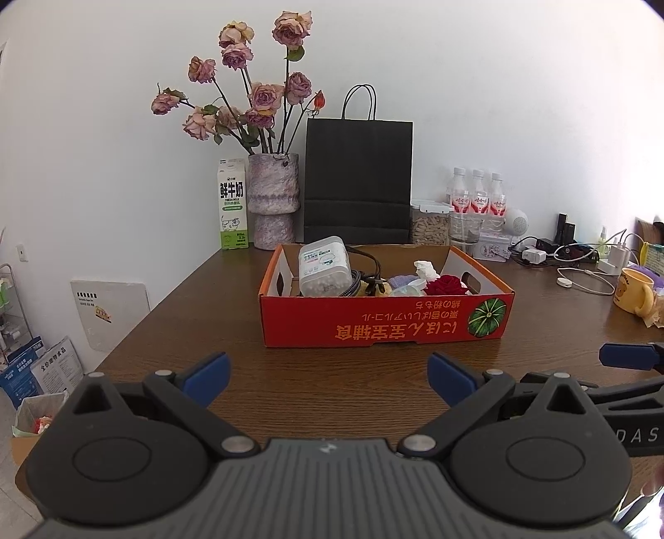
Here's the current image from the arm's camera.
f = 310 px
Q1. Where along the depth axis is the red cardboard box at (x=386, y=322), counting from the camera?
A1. It's 14.1 inches away.

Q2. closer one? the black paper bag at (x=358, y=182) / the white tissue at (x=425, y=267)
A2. Pretty sure it's the white tissue.

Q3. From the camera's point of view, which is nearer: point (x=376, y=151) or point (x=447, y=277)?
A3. I'd say point (x=447, y=277).

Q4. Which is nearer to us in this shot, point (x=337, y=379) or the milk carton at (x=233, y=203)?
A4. Point (x=337, y=379), it seems.

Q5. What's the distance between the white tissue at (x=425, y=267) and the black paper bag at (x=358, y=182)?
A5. That's roughly 13.0 inches.

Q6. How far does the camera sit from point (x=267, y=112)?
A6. Looks like 22.3 inches.

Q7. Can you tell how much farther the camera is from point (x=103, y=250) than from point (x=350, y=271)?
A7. 19.5 inches, approximately.

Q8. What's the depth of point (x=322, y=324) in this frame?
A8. The depth is 14.0 inches.

